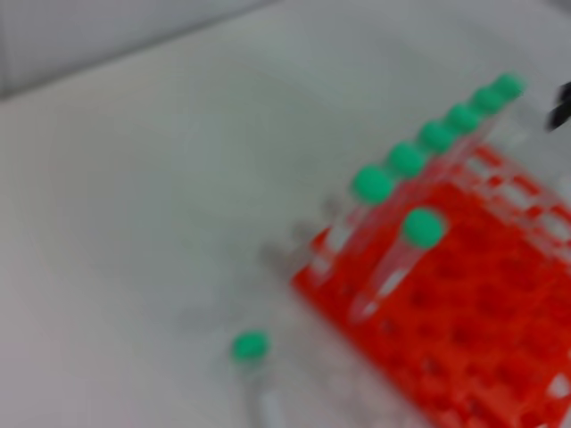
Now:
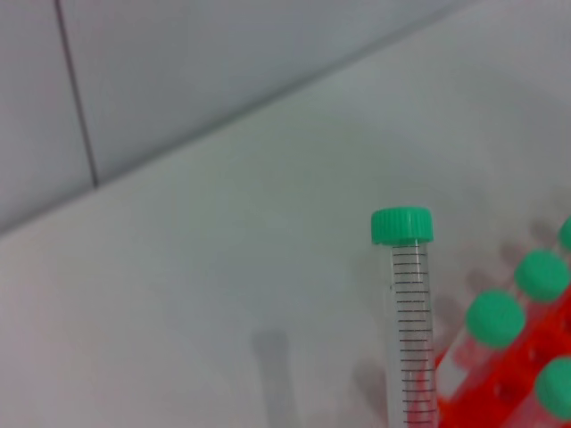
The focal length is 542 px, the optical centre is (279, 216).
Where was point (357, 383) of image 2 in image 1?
[267, 254]
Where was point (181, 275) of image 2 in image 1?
[111, 163]
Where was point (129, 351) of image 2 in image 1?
[66, 223]
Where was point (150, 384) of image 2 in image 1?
[88, 250]
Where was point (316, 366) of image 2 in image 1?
[233, 240]
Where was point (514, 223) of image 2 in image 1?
[394, 138]
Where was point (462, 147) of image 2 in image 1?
[356, 74]
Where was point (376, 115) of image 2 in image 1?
[285, 39]
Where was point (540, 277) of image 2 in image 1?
[414, 152]
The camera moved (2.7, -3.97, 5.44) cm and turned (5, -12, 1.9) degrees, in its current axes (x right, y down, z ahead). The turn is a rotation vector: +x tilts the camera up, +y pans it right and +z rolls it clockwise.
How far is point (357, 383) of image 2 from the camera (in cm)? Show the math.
In image 1: (267, 254)
Lens distortion: small
Without the rotation = (267, 254) rotated by (-5, 12, -1.9) degrees = (384, 302)
Parallax in y = 302 - 383 = -81 px
Pixels from centre = 302 - 216 = 86 px
Depth = (focal length * move down - pixels from centre * move ahead) / parallax = (542 * (-3.97) - 86 * 5.44) / (-81) = (-2151.74 - 467.84) / (-81) = -2619.58 / (-81) = 32.3 cm
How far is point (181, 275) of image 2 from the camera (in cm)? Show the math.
In image 1: (111, 163)
Lens distortion: small
Without the rotation = (111, 163) rotated by (-5, 12, -1.9) degrees = (229, 215)
Parallax in y = 215 - 275 = -60 px
Pixels from centre = 215 - 216 = -1 px
Depth = (focal length * move down - pixels from centre * move ahead) / parallax = (542 * (-3.97) - (-1) * 5.44) / (-60) = (-2151.74 - (-5.44)) / (-60) = -2146.3 / (-60) = 35.8 cm
